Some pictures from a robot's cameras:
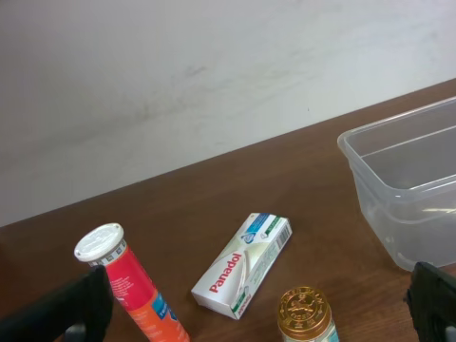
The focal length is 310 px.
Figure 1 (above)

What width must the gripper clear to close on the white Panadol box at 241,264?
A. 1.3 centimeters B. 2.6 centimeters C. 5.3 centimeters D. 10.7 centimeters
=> C. 5.3 centimeters
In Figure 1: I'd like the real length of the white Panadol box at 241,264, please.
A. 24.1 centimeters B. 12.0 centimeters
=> B. 12.0 centimeters
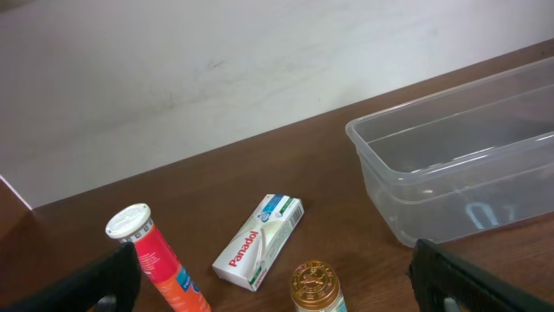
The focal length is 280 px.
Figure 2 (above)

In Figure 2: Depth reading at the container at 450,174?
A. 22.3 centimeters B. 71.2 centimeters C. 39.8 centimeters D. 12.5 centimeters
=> A. 22.3 centimeters
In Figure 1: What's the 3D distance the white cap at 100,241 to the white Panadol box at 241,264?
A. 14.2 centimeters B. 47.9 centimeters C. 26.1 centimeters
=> A. 14.2 centimeters
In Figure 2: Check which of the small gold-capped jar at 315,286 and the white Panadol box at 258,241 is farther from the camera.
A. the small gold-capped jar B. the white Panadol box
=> B. the white Panadol box
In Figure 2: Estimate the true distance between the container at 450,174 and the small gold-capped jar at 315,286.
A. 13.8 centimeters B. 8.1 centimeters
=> A. 13.8 centimeters
